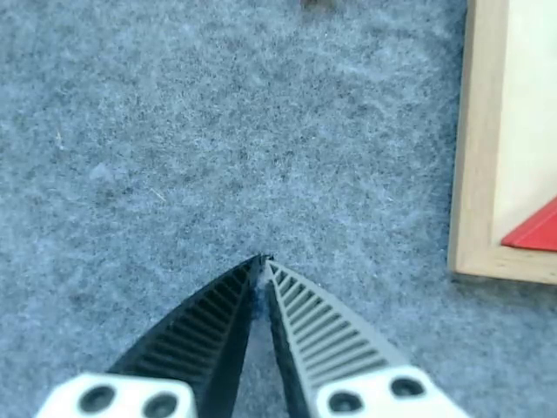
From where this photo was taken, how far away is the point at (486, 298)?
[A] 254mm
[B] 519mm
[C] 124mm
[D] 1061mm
[C] 124mm
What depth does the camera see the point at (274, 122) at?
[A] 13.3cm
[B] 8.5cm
[A] 13.3cm
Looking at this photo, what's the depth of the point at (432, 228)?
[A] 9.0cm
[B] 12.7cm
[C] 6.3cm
[B] 12.7cm
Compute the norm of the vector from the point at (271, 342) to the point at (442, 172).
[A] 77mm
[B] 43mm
[A] 77mm
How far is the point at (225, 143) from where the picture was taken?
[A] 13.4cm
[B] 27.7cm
[A] 13.4cm
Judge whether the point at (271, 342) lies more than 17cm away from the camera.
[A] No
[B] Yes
[A] No
